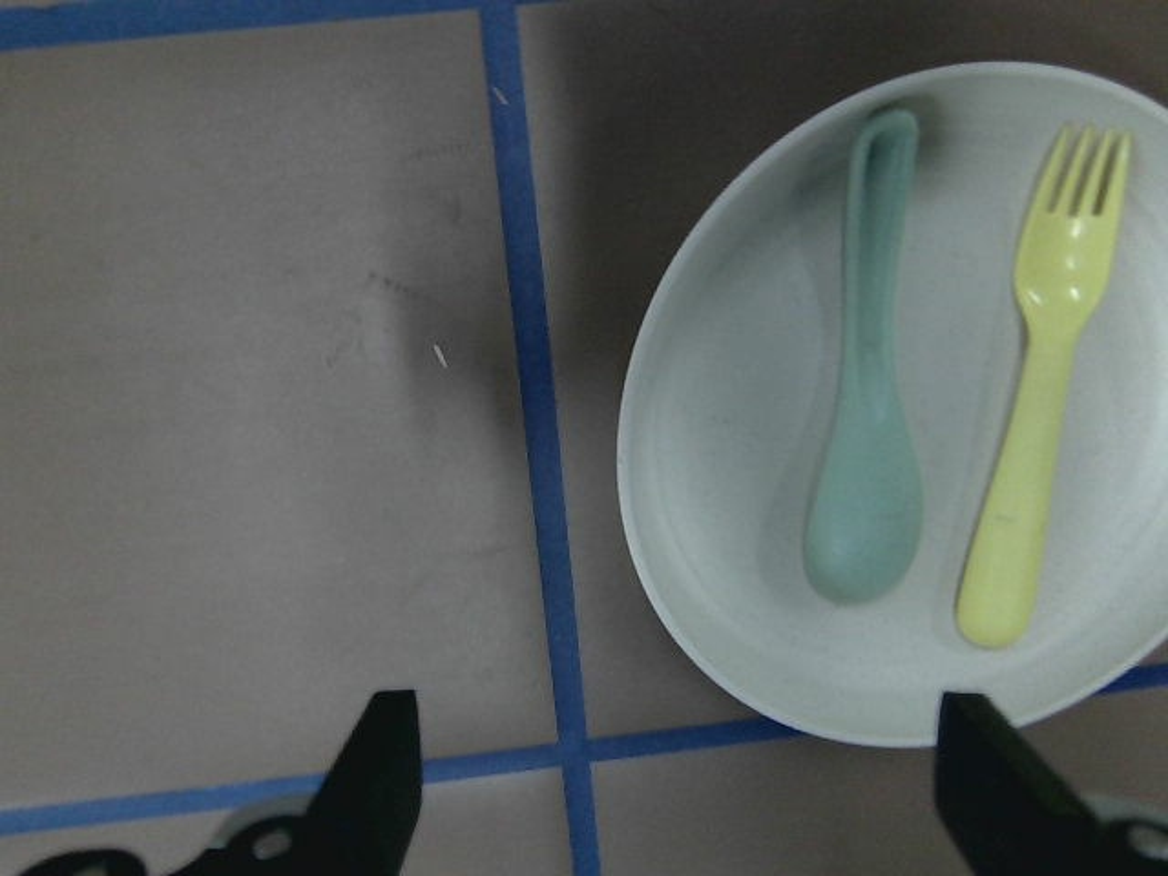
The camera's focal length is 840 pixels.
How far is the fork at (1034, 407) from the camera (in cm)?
25.6
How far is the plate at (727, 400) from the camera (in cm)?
25.3
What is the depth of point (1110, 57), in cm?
23.8
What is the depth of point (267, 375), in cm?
24.4
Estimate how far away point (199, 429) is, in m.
0.25
